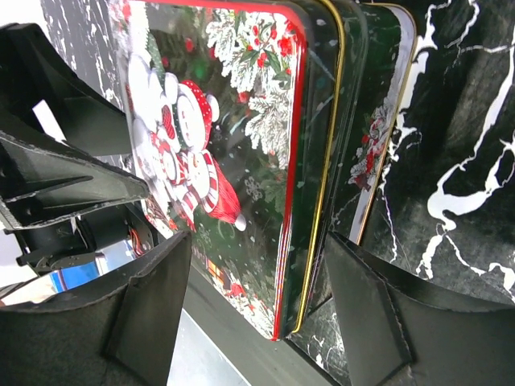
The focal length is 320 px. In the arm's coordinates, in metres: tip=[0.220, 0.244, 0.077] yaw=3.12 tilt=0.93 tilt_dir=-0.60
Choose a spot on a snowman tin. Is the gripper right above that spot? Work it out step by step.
Snowman tin: at (240, 90)
Spot straight below the gripper: (256, 237)
Gap right in the image ≈ 0.000 m
Gap up in the image ≈ 0.067 m
Image right, in the arm's axes = (cos(yaw), sin(yaw)) = (cos(3.12), sin(3.12)) = (-1.000, 0.022)
Image up, in the arm's axes = (-sin(yaw), cos(yaw)) = (-0.022, -1.000)
Move = gap right · image right + gap up · image up = 0.000 · (-1.000, 0.022) + 0.067 · (-0.022, -1.000) = (-0.001, -0.067) m
Target = tip + move = (0.220, 0.244) + (-0.001, -0.067) = (0.219, 0.177) m
Distance to move = √((-0.001)² + (-0.067)²) = 0.067 m
Lined up (within 0.02 m)? 0.067 ≥ 0.02, so no
